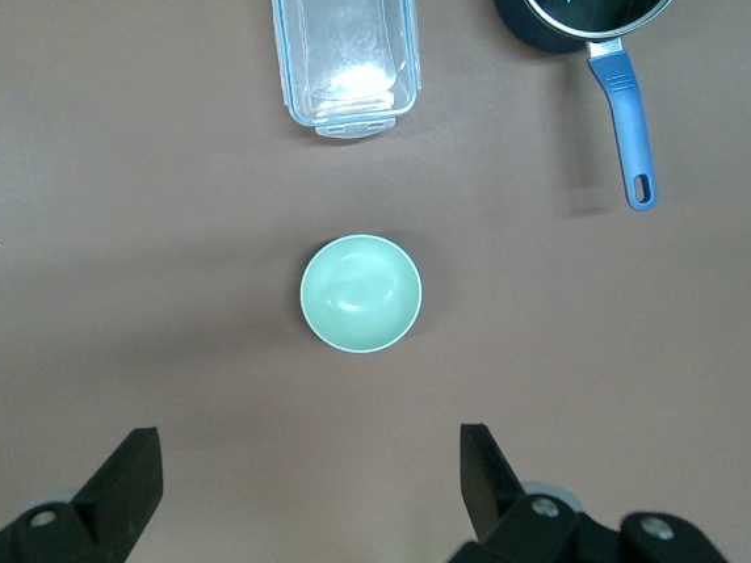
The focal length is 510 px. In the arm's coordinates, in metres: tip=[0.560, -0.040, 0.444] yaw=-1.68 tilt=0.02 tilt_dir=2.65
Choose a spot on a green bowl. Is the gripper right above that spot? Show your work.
Green bowl: at (363, 293)
Spot straight below the gripper: (335, 250)
Offset right in the image ≈ 0.033 m
Offset up in the image ≈ -0.053 m
Image right, in the arm's axes = (cos(yaw), sin(yaw)) = (cos(-1.68), sin(-1.68)) = (-0.109, -0.994)
Image up, in the arm's axes = (-sin(yaw), cos(yaw)) = (0.994, -0.109)
Move = offset right × image right + offset up × image up = 0.033 × (-0.109, -0.994) + (-0.053) × (0.994, -0.109) = (-0.056, -0.027) m
Target = tip + move = (0.560, -0.040) + (-0.056, -0.027) = (0.504, -0.067) m
Distance to move = √((-0.056)² + (-0.027)²) = 0.062 m
Lined up (within 0.02 m)? 0.062 ≥ 0.02, so no
